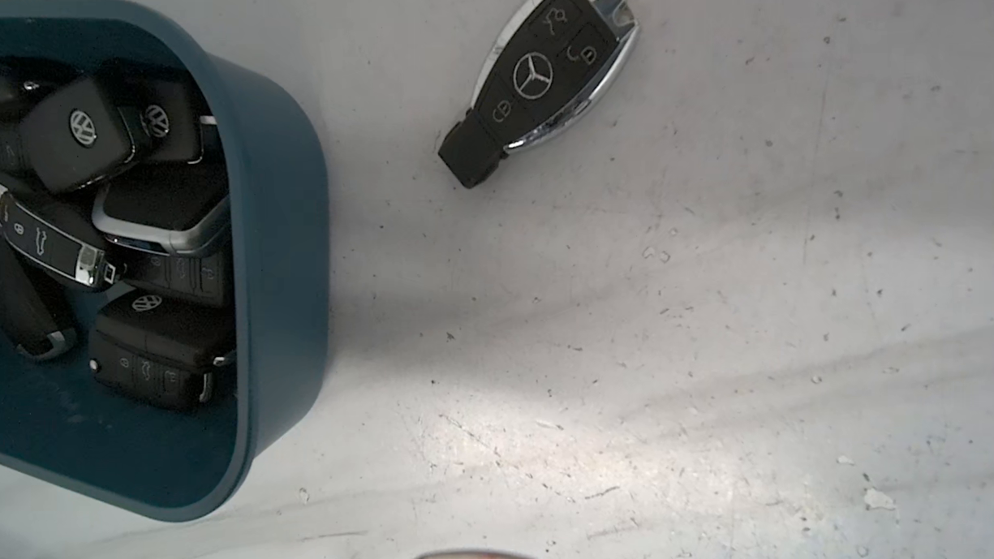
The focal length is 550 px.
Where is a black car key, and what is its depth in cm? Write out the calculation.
Position in the image: (160, 345)
Edges: (147, 403), (172, 299)
Span in the image = √((172 − 147)² + (403 − 299)²) = 107 px
Actual span ≈ 4.8 cm
Depth = focal length × actual span ÷ span in the image = 550 × 4.8 ÷ 107 = 24.7 cm
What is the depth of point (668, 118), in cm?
17.8
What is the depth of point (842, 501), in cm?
18.4
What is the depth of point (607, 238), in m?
0.192
